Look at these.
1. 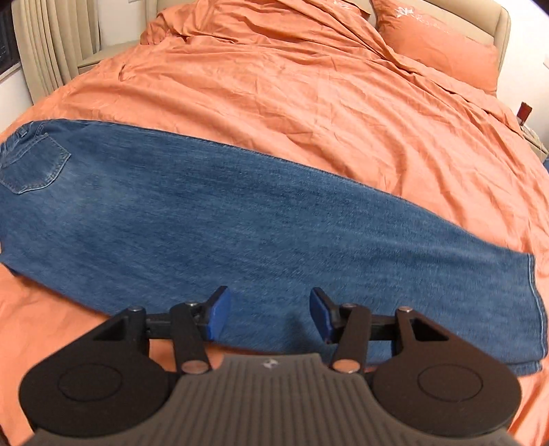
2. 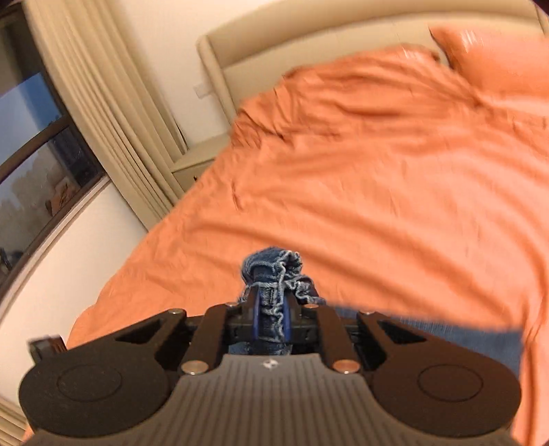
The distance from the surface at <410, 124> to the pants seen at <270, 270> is 0.72 m.
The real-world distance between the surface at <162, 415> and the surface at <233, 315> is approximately 0.06 m.
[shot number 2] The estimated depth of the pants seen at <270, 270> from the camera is 0.12 m.
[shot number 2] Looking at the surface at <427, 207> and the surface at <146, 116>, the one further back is the surface at <146, 116>.
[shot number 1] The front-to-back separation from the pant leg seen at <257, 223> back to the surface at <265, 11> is 0.46 m.
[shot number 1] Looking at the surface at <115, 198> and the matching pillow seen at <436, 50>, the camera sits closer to the surface at <115, 198>.
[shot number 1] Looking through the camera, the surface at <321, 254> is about 0.22 m away.
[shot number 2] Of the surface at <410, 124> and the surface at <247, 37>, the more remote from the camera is the surface at <247, 37>.
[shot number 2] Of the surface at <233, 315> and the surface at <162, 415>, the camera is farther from the surface at <233, 315>.
